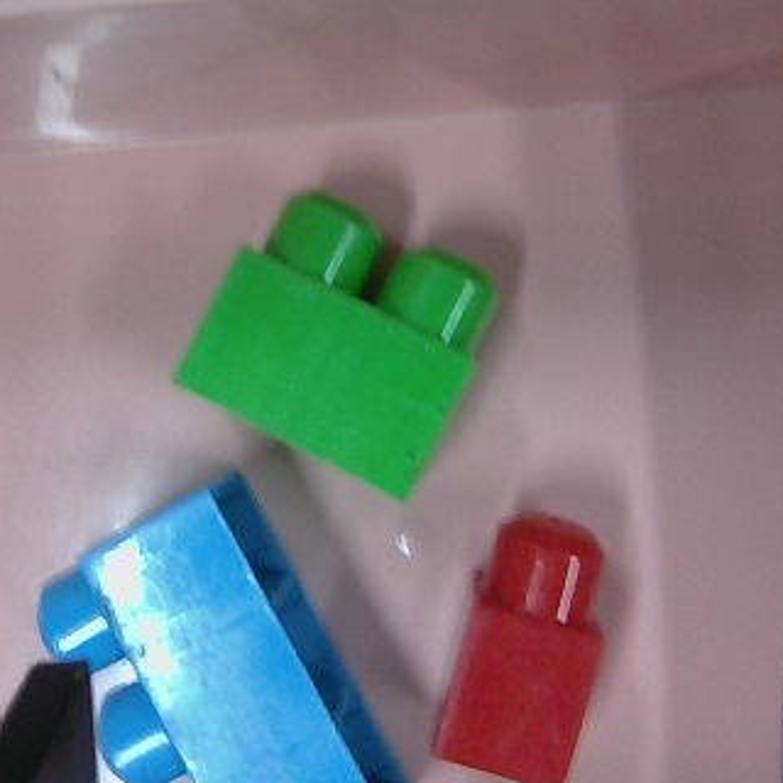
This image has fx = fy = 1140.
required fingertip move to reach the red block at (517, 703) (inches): right: 1.0, then down: 2.1, then forward: 3.8
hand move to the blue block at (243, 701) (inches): left: 1.5, then down: 2.1, then forward: 4.0
